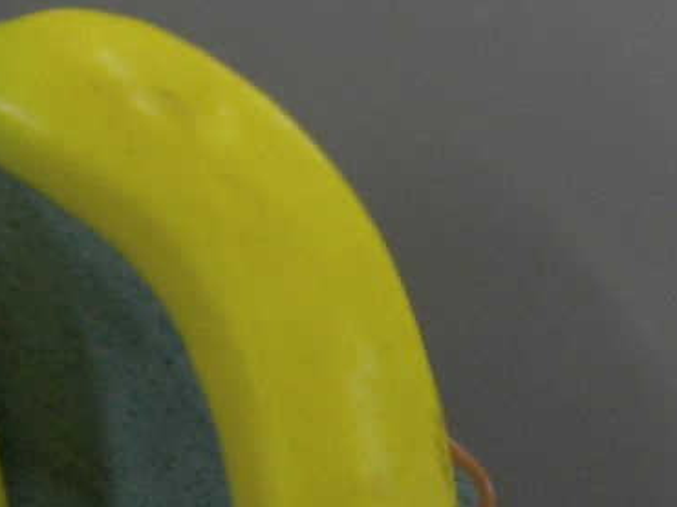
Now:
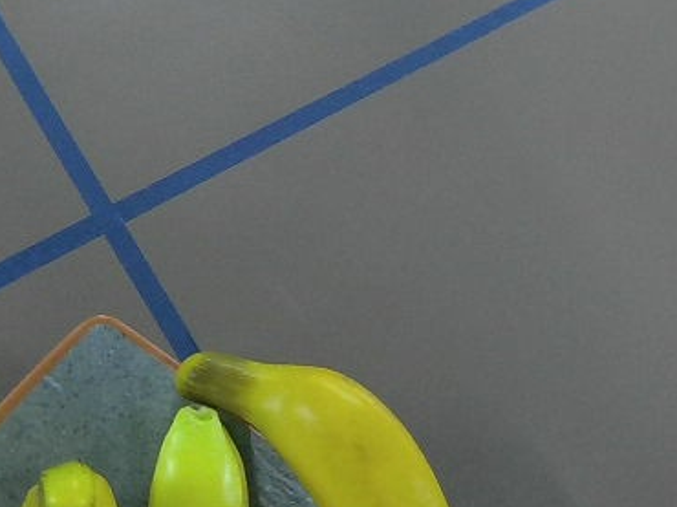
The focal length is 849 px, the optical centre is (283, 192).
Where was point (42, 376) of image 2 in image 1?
out of view
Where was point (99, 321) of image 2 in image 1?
out of view
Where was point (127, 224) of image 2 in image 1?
out of view
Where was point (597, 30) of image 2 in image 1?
out of view
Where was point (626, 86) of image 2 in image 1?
out of view
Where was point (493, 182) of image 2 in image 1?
out of view
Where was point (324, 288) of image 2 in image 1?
out of view
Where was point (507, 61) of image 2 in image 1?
out of view
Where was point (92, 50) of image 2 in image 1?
out of view
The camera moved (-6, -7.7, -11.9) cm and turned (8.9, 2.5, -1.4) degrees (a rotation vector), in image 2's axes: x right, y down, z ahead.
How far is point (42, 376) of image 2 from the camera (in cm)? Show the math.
Same point in image 1: out of view, so can't triangulate
Estimated depth ≈ 28.3 cm
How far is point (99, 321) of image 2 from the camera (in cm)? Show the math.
Same point in image 1: out of view, so can't triangulate
Estimated depth ≈ 28.9 cm
